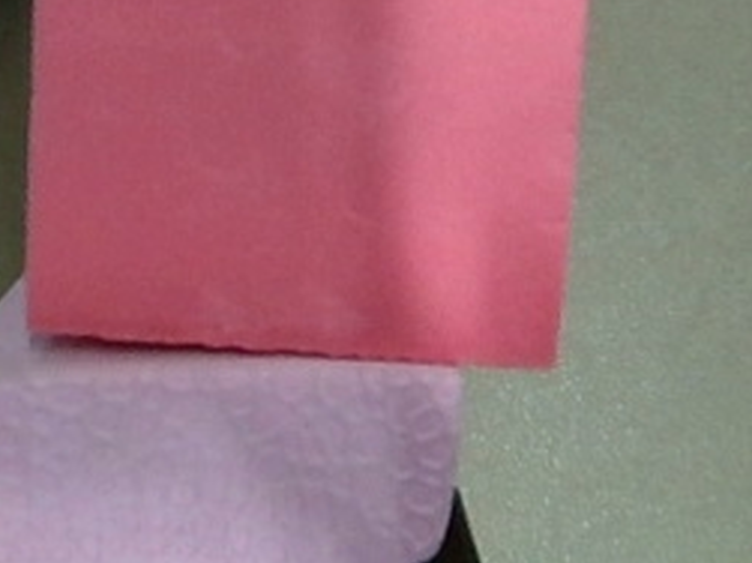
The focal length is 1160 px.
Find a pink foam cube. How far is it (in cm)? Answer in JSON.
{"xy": [307, 25], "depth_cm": 12.5}
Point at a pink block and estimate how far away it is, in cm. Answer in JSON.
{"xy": [202, 531], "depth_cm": 12.7}
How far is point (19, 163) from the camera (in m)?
0.189
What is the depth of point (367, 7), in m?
0.124
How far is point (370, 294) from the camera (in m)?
0.128
